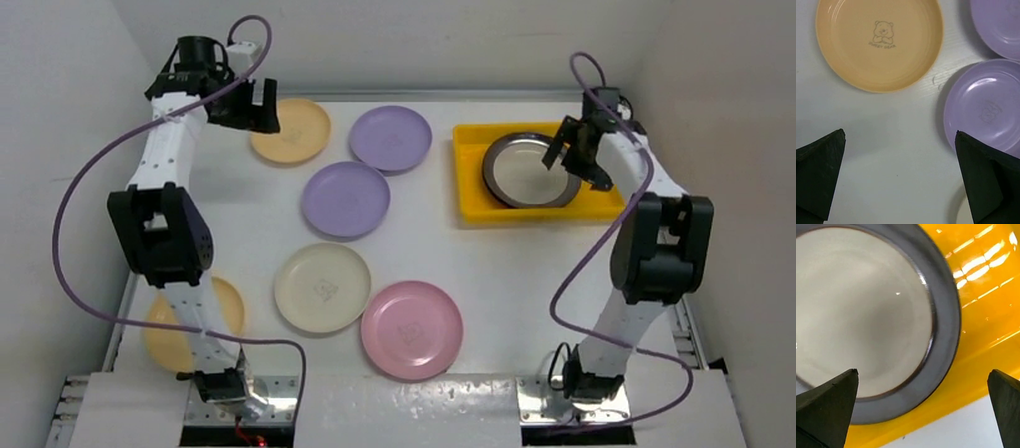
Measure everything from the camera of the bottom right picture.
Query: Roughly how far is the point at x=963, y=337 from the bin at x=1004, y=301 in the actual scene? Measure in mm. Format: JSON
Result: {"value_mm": 58}
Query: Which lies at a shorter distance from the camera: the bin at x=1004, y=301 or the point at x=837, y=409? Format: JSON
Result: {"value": "point at x=837, y=409"}
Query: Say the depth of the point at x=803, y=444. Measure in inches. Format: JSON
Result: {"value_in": 3.3}
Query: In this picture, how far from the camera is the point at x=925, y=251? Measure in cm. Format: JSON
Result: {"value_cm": 18.0}
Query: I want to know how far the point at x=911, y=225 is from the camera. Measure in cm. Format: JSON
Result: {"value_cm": 17.5}
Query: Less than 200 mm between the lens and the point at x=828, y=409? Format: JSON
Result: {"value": true}
